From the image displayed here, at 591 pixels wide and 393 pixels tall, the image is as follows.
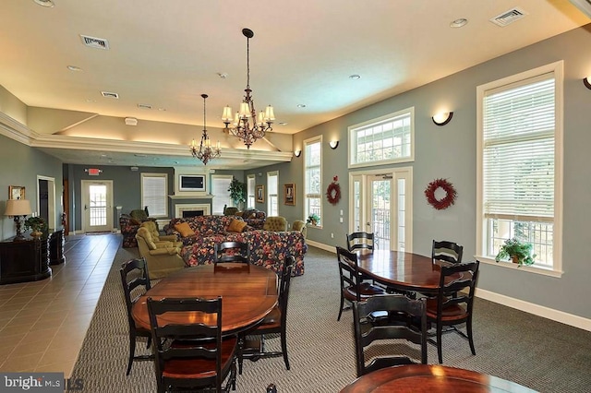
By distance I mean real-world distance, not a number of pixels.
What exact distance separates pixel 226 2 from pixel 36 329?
4.21m

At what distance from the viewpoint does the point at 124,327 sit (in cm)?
350

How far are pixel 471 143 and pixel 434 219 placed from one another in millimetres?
1401

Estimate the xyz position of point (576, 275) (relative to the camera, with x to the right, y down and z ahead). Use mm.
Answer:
(3341, 938, 3516)

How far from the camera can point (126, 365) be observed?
107 inches

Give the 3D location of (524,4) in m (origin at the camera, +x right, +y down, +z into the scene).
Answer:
(2.36, -1.98, 3.04)

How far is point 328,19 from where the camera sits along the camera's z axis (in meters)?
3.33

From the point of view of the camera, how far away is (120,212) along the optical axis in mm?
12039

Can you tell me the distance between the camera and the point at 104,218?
11.9m

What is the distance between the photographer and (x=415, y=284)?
2.73 metres

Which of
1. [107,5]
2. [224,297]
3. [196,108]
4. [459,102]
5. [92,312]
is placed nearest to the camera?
[224,297]

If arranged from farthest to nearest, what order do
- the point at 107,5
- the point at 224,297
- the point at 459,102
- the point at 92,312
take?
the point at 459,102
the point at 92,312
the point at 107,5
the point at 224,297

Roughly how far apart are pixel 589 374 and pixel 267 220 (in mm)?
7373

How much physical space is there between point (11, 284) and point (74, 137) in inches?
133

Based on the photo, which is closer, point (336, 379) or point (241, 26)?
point (336, 379)

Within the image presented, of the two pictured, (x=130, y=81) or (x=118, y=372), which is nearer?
(x=118, y=372)

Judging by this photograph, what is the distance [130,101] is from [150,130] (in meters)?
1.73

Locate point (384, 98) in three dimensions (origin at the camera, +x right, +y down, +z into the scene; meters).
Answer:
(1.85, -2.04, 6.13)

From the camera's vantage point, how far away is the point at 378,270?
3.19 meters

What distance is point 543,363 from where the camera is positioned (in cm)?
274

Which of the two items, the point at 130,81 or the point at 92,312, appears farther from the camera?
the point at 130,81

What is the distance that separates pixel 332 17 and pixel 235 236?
3.53 m

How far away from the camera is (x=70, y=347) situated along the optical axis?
3.04 meters
